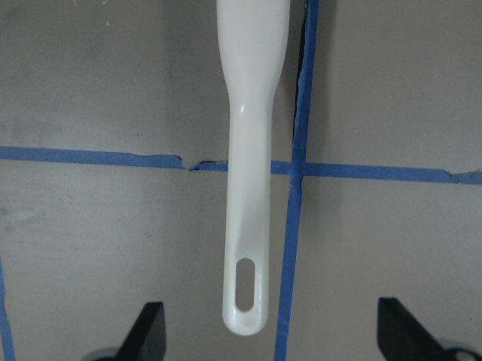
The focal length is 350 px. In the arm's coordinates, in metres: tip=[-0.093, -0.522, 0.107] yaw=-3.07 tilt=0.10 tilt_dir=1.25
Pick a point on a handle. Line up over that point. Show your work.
Handle: at (251, 25)
Where the gripper would land: (267, 285)
Error right in the image ~ -0.007 m
Error up in the image ~ 0.131 m
Image right, in the arm's axes = (cos(yaw), sin(yaw)) = (cos(-3.07), sin(-3.07)) = (-0.997, -0.072)
Image up, in the arm's axes = (-sin(yaw), cos(yaw)) = (0.072, -0.997)
Move = error right * image right + error up * image up = -0.007 * (-0.997, -0.072) + 0.131 * (0.072, -0.997) = (0.016, -0.130) m
New position = tip + move = (-0.093, -0.522) + (0.016, -0.130) = (-0.077, -0.652) m
Distance to move = sqrt(0.016**2 + (-0.130)**2) = 0.131 m
Lined up before moving (within 0.02 m)? 0.131 >= 0.02, so no
